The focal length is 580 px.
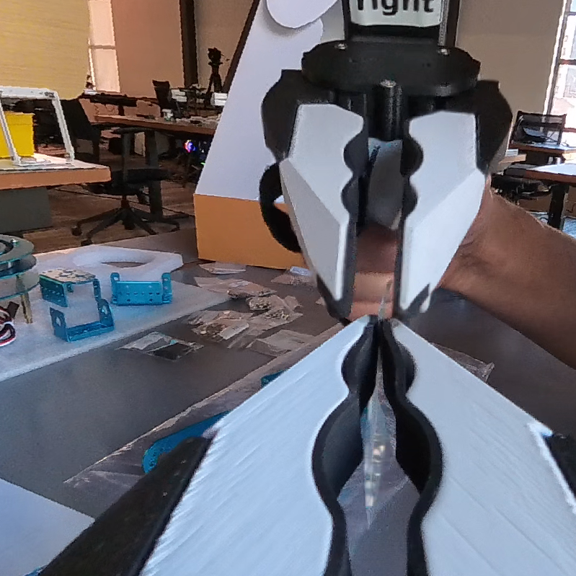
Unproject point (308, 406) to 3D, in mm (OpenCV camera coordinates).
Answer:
(4, 21, 100)

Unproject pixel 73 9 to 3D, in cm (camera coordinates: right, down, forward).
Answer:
(-45.6, -60.6, 153.0)

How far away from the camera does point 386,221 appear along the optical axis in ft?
0.811

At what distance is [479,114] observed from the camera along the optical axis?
219 mm

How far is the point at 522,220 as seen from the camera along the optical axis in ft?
1.245

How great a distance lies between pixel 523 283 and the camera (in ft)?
1.256

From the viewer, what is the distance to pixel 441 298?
689 millimetres

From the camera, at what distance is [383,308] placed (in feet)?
0.891

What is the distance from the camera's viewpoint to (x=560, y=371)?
48.8 centimetres

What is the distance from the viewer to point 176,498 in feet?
0.274

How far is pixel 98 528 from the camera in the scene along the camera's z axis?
8.0 centimetres
